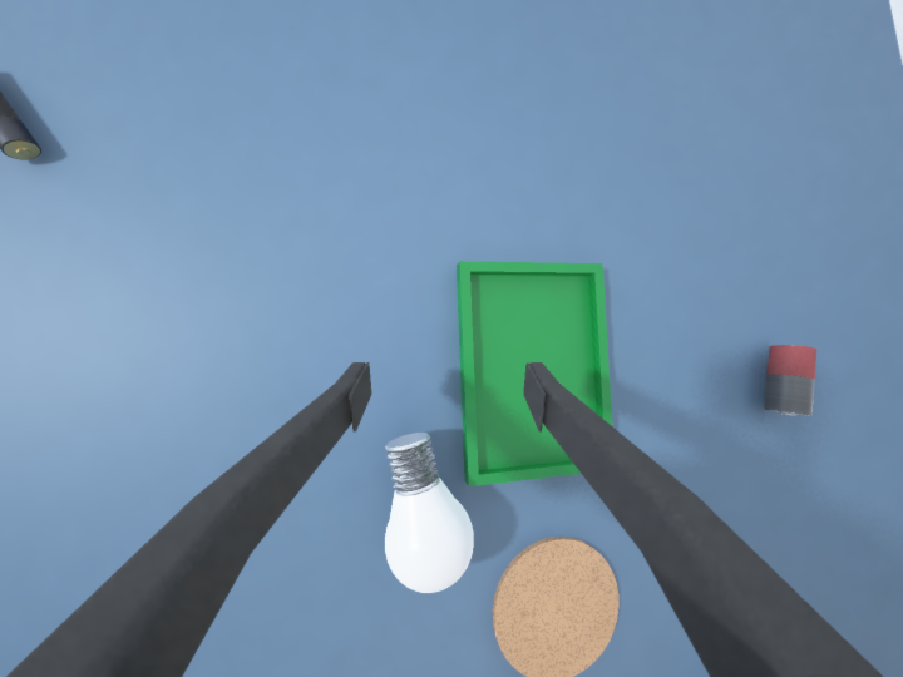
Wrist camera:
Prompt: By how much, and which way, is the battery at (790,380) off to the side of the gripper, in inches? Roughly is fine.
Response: 10in right

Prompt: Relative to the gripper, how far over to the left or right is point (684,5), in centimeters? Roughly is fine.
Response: 19cm right

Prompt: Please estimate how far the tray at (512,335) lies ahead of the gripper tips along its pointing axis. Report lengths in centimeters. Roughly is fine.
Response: 7cm

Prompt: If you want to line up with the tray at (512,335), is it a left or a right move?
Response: right

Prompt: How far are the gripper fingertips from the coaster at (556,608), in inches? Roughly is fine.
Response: 7in

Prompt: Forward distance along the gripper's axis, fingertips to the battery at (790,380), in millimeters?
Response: 78mm

